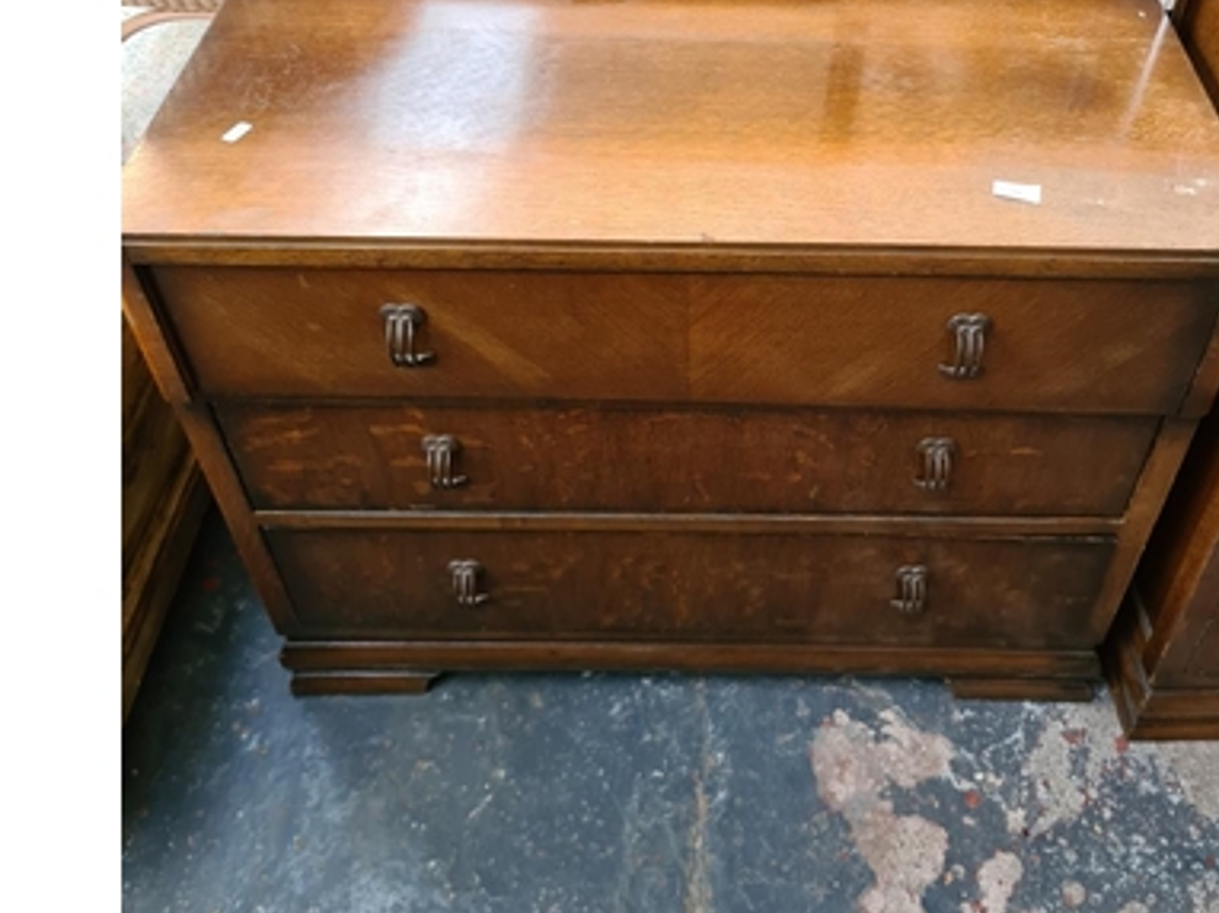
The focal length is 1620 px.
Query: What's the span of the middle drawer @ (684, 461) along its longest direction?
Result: 88cm
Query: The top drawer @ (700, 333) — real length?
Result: 92cm
